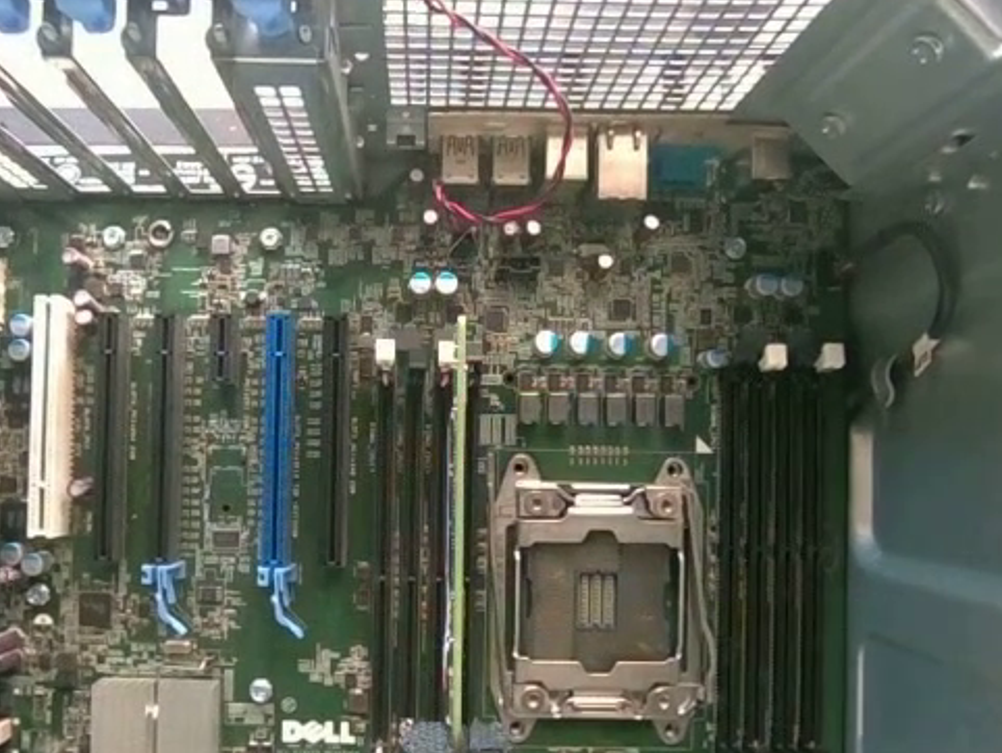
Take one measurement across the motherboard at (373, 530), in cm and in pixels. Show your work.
True size ≈ 30.5 cm
Opposite edges: (4, 542), (842, 515)
Size in pixels = √((842 - 4)² + (542 - 515)²) = 838 px
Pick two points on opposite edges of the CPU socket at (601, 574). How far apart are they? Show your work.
True size ≈ 8.4 cm
Opposite edges: (601, 483), (601, 718)
Size in pixels = 718 - 483 = 235 px
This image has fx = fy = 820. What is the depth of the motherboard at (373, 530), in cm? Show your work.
Distance from the camera = focal length × true size / size in pixels = 820 × 30.5 / 838 = 29.8 cm
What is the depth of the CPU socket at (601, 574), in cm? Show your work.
Distance from the camera = focal length × true size / size in pixels = 820 × 8.4 / 235 = 29.3 cm
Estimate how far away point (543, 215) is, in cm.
30.1
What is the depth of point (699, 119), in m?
0.27
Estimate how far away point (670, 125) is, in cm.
27.4
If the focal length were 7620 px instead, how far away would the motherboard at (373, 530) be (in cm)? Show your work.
Distance from the camera = focal length × true size / size in pixels = 7620 × 30.5 / 838 = 277.3 cm
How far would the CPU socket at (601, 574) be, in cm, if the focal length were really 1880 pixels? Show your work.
Distance from the camera = focal length × true size / size in pixels = 1880 × 8.4 / 235 = 67.2 cm
